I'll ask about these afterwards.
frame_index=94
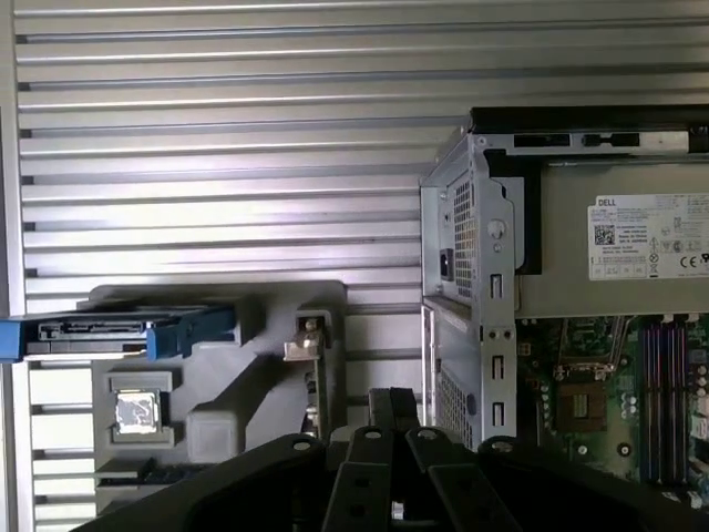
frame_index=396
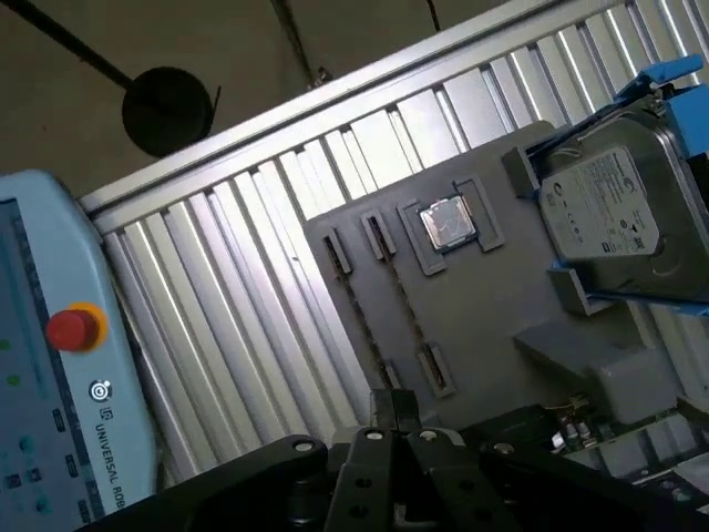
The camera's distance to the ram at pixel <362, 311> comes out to 13.4 inches.
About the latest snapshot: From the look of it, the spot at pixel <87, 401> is 12.7 inches from the camera.
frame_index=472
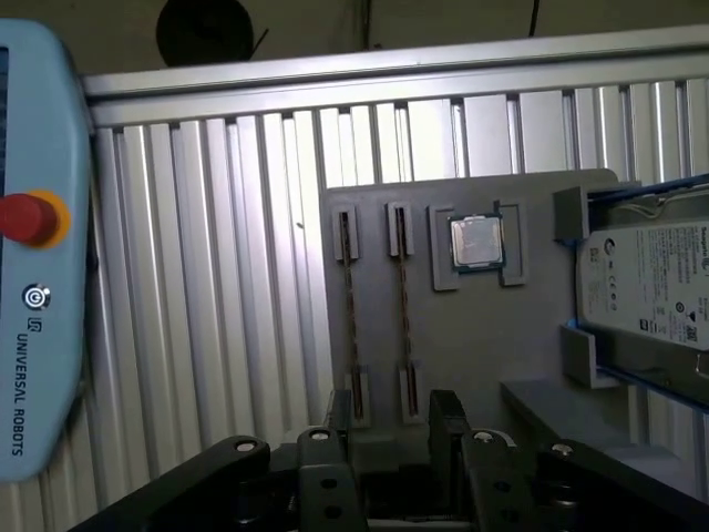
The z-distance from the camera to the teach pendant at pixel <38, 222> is 10.1 inches.
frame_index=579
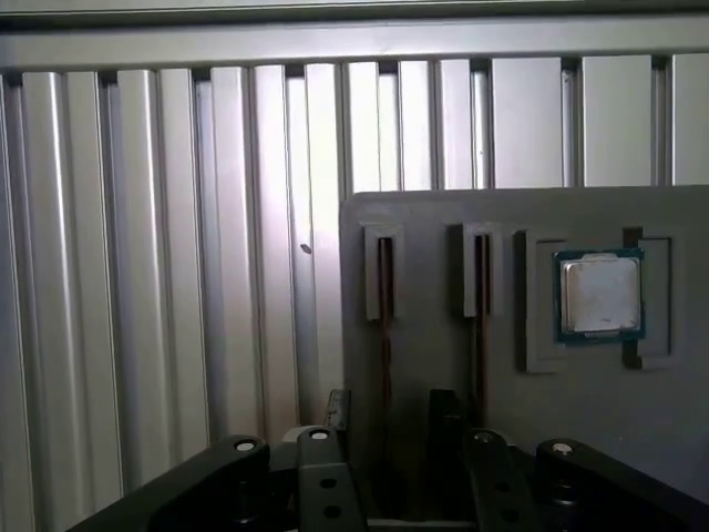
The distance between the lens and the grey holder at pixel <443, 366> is 7.3 inches.
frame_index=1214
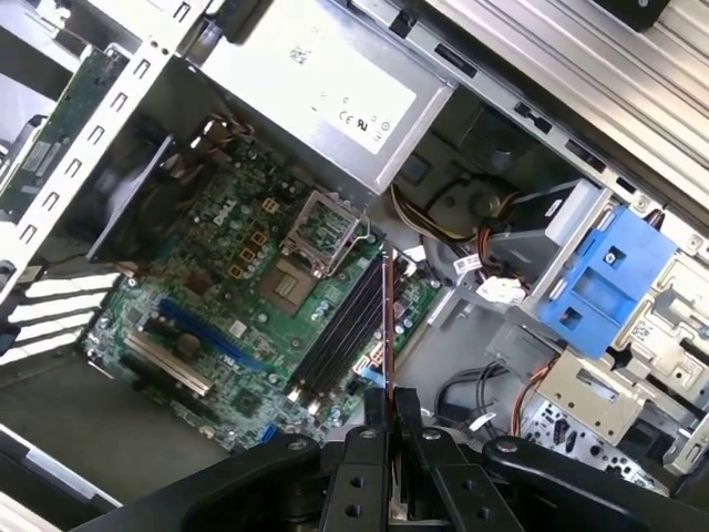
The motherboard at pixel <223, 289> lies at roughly 15.7 inches from the camera.
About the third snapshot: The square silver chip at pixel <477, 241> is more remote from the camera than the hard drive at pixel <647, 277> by 2.4 inches.
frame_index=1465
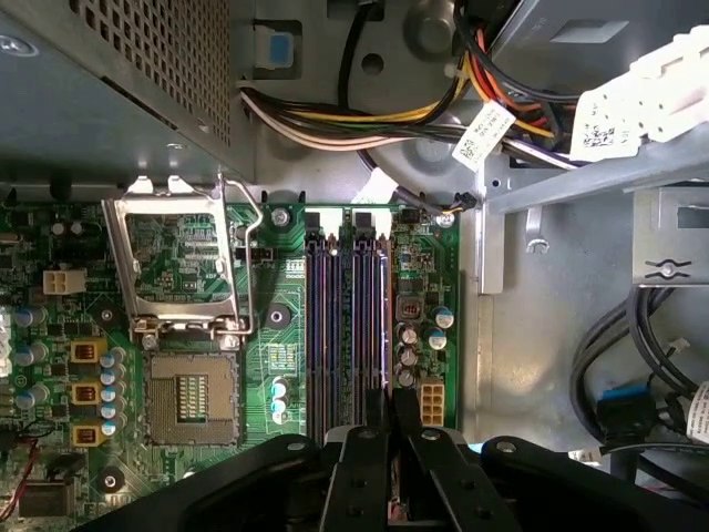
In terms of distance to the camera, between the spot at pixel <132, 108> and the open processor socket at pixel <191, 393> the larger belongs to the open processor socket at pixel <191, 393>.
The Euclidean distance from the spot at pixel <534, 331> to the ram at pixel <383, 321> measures 3.2 inches.
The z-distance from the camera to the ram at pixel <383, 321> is 7.2 inches.
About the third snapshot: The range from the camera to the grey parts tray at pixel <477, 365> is 12.0 inches.
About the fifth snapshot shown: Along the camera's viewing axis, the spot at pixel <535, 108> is 9.7 inches out.
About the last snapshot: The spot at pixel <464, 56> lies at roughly 6.3 inches from the camera.
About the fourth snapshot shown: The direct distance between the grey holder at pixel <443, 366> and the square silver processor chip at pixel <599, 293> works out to 2.7 inches.
